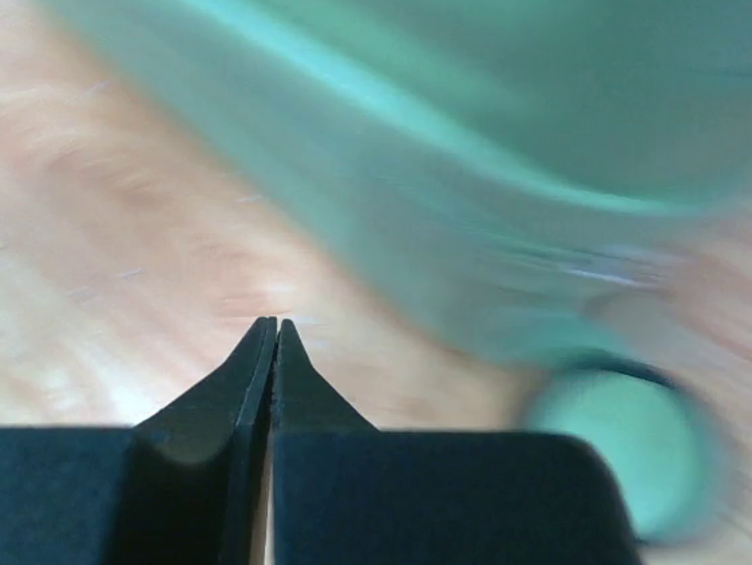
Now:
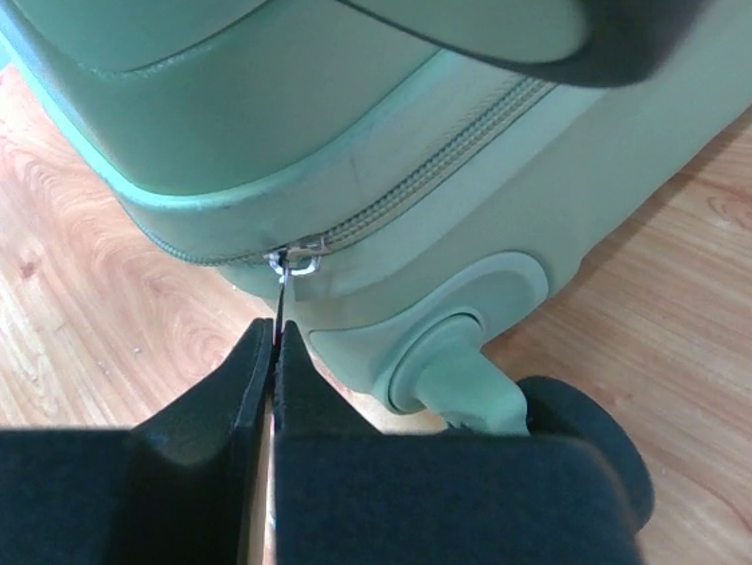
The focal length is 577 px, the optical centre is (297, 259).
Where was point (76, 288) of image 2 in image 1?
[11, 201]
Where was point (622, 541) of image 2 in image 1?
on the gripper
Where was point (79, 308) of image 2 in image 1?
[22, 226]
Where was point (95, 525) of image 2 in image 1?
on the gripper
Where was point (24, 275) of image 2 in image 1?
out of view
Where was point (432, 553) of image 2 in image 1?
on the gripper
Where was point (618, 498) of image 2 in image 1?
on the gripper
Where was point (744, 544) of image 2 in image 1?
out of view
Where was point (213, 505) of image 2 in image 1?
on the gripper
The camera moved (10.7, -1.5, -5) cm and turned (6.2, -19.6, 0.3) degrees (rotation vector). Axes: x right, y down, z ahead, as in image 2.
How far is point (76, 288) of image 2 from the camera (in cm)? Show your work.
Match in image 1: (11, 201)
Lens distortion: small
With the camera's turn undone = (11, 201) rotated by (-6.2, 19.6, -0.3) degrees = (229, 268)
Parallax in x = 229 - 76 = 153 px
Pixels from centre = 229 - 297 = -68 px
Depth = (focal length * move right - pixels from centre * move ahead) / parallax = (577 * 10.7 - (-68) * (-5)) / 153 = (6173.9 - 340) / 153 = 5833.9 / 153 = 38.1 cm
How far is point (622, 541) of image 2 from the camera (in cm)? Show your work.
Match in image 1: it moves with the camera, so can't triangulate
Estimated depth: about 3.0 cm
